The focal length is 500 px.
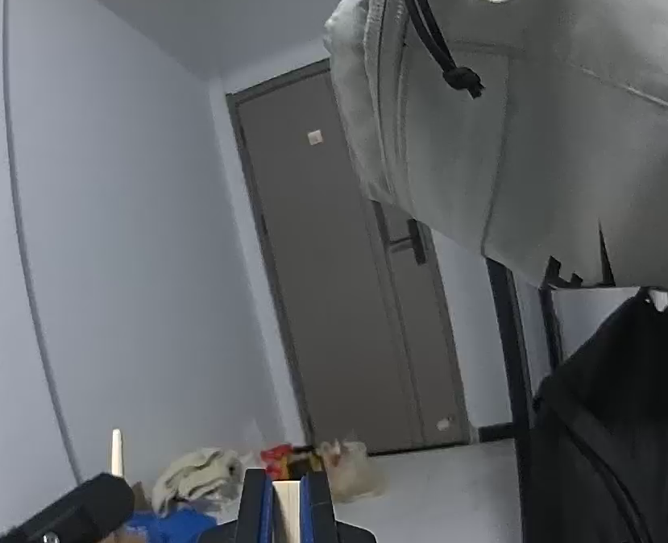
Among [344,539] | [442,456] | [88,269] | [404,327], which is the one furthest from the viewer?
[404,327]

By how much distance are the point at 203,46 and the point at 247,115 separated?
540 mm

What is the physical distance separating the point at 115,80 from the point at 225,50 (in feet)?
3.20

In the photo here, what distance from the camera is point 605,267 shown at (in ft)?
0.76

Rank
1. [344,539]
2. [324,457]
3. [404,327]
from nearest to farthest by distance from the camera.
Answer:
1. [344,539]
2. [324,457]
3. [404,327]

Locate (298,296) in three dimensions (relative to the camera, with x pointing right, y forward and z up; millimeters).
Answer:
(-178, 2511, -128)

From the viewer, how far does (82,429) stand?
4.039ft

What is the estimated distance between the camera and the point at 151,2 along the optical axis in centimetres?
218.7

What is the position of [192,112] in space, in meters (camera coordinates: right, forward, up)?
(-0.686, 2.349, 0.819)

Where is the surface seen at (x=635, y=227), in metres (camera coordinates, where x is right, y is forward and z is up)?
(0.144, 0.206, 0.026)

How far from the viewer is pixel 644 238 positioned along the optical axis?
209 mm

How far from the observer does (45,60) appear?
1.42 m

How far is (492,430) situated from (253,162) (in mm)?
1807

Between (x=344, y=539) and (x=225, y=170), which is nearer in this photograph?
(x=344, y=539)

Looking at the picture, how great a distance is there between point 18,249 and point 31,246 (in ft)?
0.18

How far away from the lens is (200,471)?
4.274 feet

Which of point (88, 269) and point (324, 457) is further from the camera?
point (324, 457)

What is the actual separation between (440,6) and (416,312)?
2.19 meters

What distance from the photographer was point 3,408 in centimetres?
99.7

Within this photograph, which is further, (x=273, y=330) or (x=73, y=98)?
(x=273, y=330)

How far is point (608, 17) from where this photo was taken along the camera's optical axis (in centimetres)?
16.4

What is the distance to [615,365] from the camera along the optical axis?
0.29m

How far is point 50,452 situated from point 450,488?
141.9cm
